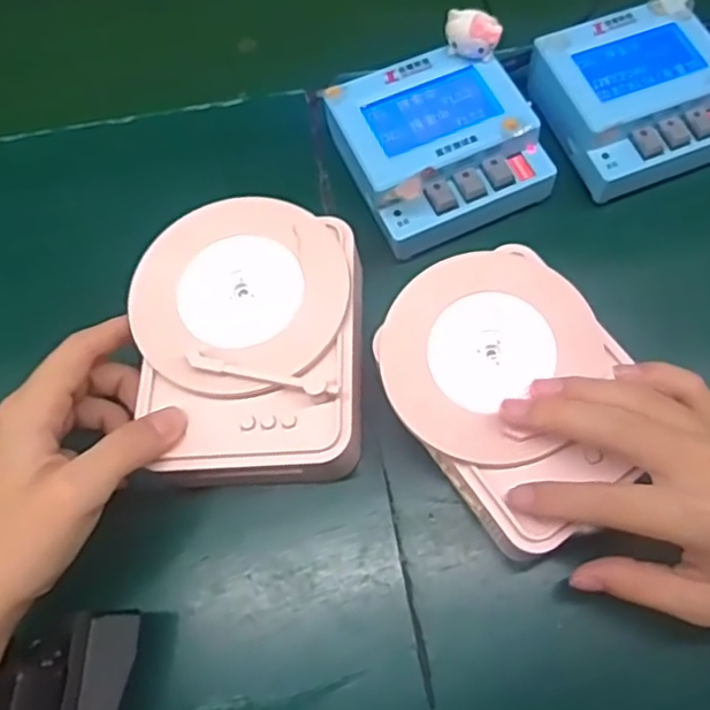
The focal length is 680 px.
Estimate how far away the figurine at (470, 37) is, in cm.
38.4
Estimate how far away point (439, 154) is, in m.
0.368
